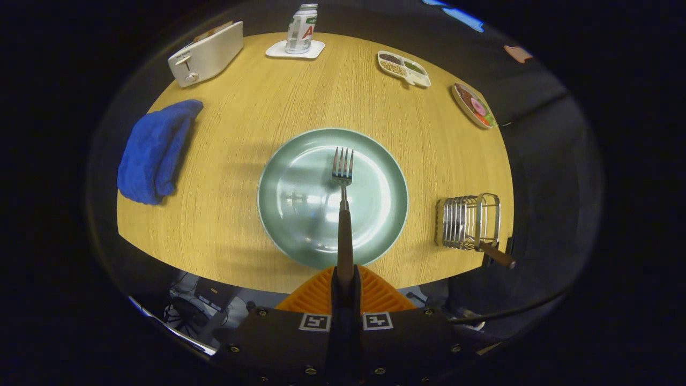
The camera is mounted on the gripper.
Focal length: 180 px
**Question:** Compute the depth of the surface at (308, 129) in camera coordinates. Use cm. No need to be exact.
**Answer:** about 23 cm

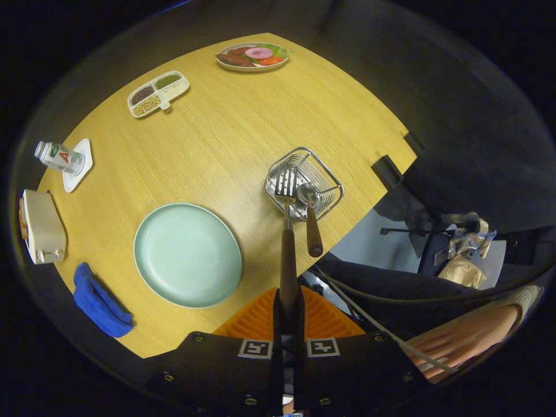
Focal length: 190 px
**Question:** Compute the depth of the surface at (168, 296) in camera coordinates. Use cm. No need to be exact.
**Answer:** about 25 cm

